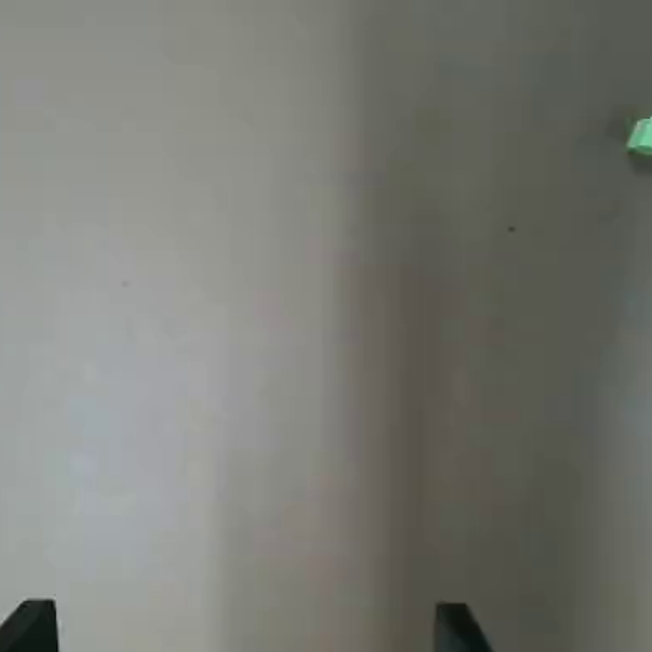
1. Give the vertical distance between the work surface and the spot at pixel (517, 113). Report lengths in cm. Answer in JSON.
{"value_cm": 0.0}
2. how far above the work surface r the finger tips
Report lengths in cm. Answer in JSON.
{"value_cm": 36.9}
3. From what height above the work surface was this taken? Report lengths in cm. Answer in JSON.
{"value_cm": 50.9}
